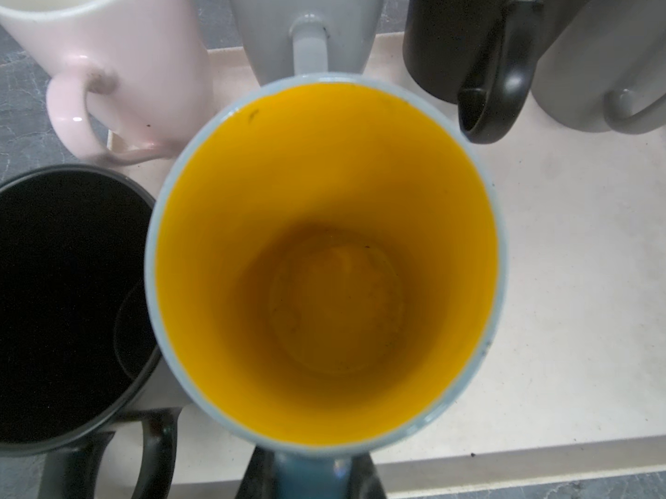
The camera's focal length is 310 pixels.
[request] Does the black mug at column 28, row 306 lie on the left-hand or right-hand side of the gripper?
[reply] left
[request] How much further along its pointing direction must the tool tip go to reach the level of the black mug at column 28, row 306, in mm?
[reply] 37 mm
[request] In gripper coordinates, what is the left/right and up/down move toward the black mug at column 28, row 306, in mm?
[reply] 107 mm left; 22 mm up
